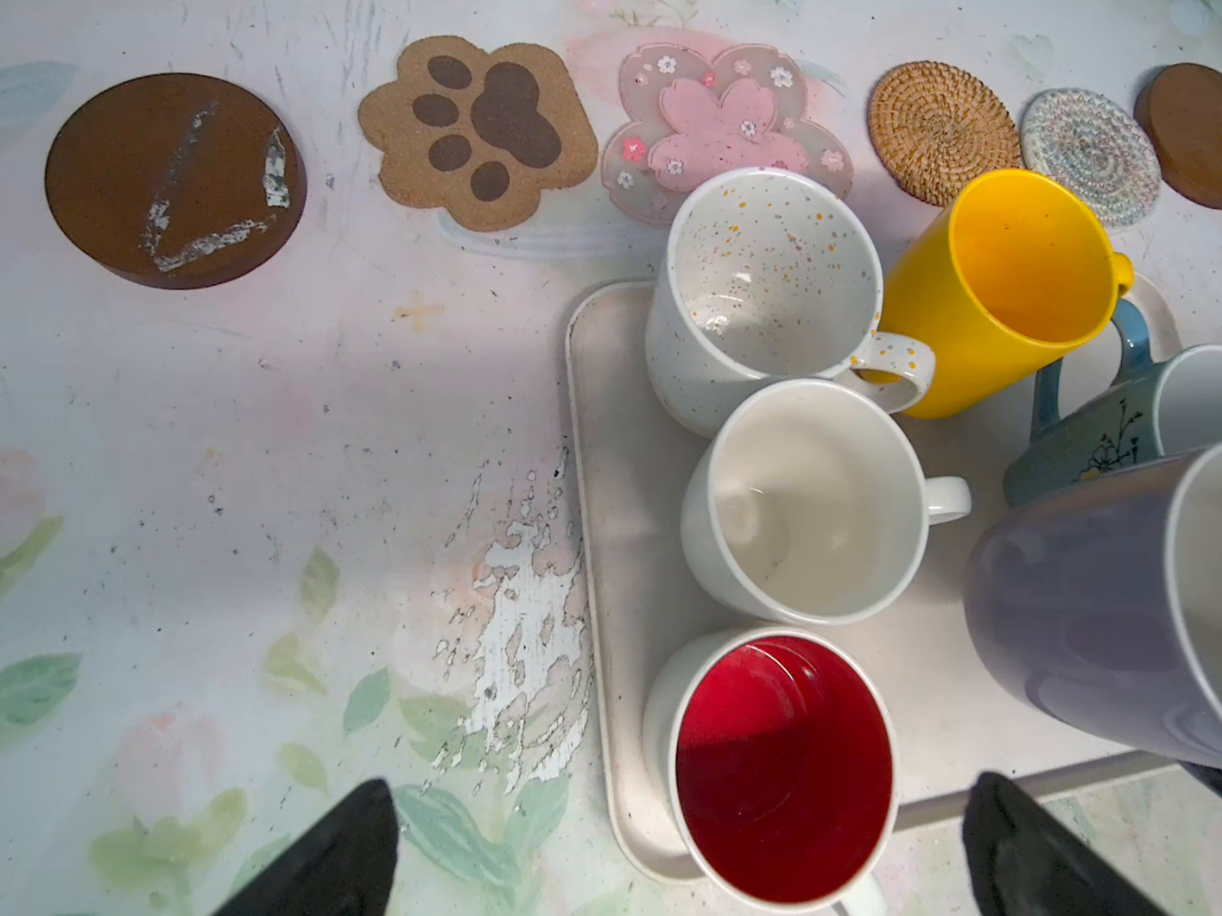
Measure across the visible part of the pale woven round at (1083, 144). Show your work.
Real size ~ 10.8 cm
Edges: (1030, 102), (1155, 202)
Size in the image = sqrt((1155 - 1030)**2 + (202 - 102)**2) = 160 px
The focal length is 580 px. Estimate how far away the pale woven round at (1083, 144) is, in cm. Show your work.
Depth = focal length * real size / size in the image = 580 * 10.8 / 160 = 39.1 cm
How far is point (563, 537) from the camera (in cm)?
28.4
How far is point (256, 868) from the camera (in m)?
0.234
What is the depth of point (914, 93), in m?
0.386
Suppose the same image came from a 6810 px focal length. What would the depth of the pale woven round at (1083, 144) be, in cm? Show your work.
Depth = focal length * real size / size in the image = 6810 * 10.8 / 160 = 459.7 cm
